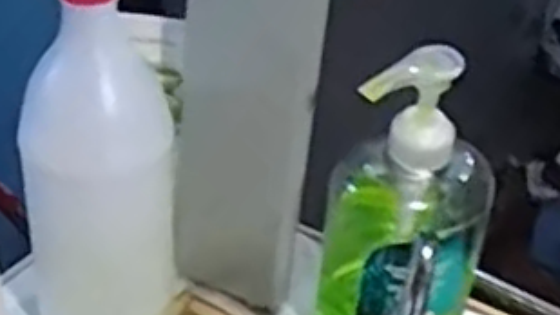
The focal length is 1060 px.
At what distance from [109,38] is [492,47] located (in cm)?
171.8

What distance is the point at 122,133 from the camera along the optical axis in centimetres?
57.8

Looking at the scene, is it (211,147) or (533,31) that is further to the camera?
(533,31)

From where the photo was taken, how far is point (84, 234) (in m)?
0.60

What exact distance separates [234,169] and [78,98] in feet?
0.39

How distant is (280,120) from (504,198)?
1778 millimetres

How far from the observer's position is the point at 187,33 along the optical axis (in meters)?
0.61

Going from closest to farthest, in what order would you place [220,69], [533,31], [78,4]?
[78,4] < [220,69] < [533,31]

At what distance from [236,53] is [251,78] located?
0.02m

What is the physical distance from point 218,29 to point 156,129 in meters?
0.07

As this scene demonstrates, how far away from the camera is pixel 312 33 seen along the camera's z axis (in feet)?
1.93

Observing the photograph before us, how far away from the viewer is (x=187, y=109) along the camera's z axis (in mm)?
640

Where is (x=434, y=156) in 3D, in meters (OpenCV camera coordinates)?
(0.086, 0.000, 0.590)

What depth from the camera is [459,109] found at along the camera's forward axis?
223.8 centimetres

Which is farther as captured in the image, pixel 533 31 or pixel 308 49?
pixel 533 31

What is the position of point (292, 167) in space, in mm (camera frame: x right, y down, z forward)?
(8, 6, 635)

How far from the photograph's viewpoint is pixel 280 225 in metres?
0.66

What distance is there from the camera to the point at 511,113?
2.28 metres

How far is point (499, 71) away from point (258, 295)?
163.0cm

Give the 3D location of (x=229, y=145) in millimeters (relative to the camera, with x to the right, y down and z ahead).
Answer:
(-31, -7, 637)

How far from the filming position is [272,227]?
66.2cm

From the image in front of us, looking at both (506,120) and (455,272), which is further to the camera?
(506,120)

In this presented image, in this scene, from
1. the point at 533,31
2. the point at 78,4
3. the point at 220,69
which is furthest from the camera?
the point at 533,31
